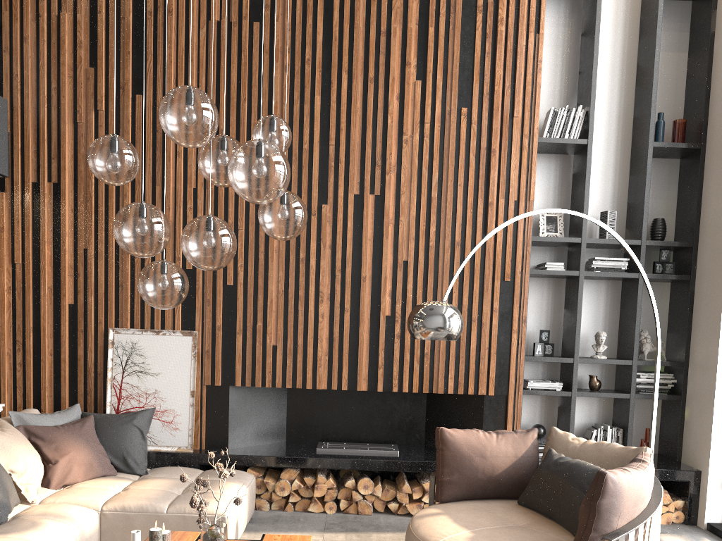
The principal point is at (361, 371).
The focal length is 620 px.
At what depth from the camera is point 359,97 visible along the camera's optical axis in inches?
196

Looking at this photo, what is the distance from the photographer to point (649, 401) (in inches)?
224

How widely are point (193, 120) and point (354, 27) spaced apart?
329 centimetres

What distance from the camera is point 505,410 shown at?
5211 millimetres

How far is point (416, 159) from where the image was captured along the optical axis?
5.00 metres

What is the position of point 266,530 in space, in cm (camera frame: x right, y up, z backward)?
(-70, -119, -462)

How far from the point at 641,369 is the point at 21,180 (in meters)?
5.59

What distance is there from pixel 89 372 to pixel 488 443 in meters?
3.30

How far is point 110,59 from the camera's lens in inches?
194

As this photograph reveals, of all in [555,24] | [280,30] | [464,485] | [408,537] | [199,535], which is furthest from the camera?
[555,24]

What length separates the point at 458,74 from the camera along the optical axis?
16.3 feet

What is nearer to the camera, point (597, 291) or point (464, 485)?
point (464, 485)

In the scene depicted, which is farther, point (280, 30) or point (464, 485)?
point (280, 30)

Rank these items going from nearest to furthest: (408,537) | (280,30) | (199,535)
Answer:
(199,535) → (408,537) → (280,30)

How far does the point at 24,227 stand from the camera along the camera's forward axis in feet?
16.6

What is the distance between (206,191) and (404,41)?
6.54 ft

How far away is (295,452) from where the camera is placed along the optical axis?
5203mm

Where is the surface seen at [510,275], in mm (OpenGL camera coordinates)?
(1229, 790, -5087)

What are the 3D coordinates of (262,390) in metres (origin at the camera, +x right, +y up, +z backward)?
(-0.87, -0.17, -5.43)

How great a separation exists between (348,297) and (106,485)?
2316mm

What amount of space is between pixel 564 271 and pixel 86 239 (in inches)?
157

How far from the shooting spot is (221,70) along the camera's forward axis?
194 inches

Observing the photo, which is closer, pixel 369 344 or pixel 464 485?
pixel 464 485
